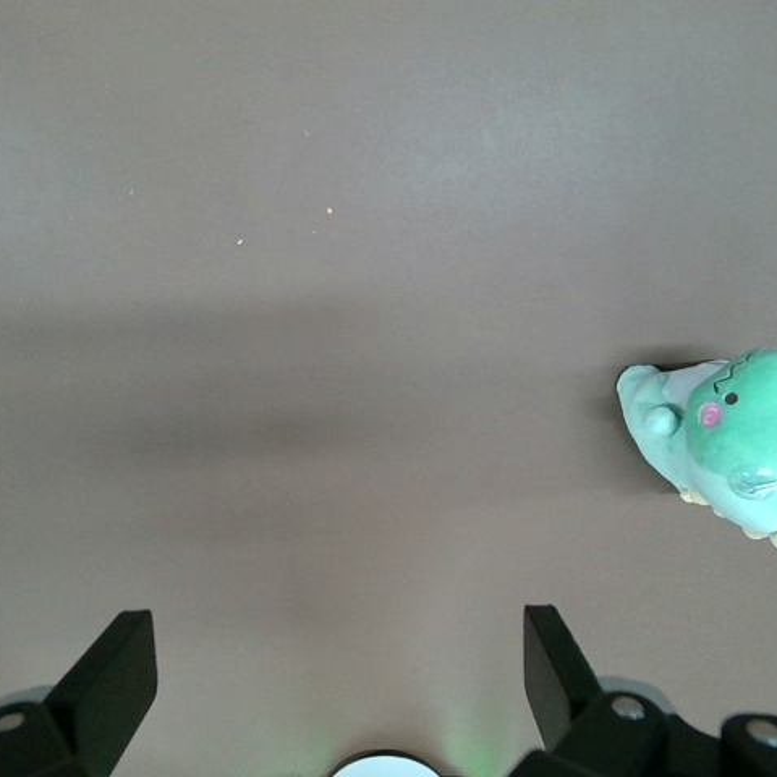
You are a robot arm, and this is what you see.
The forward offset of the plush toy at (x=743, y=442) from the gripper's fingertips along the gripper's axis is 236 mm.
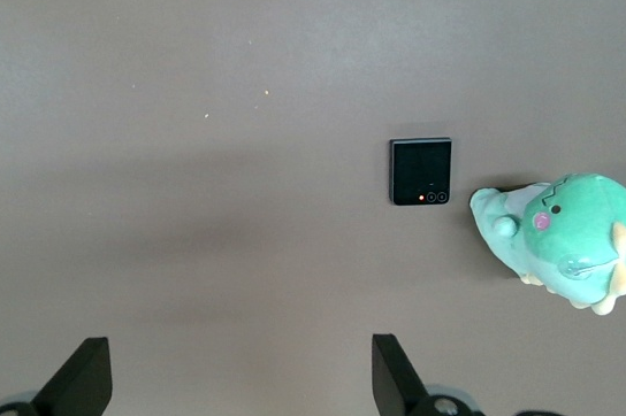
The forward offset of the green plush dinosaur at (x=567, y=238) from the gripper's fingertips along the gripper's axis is 239 mm.
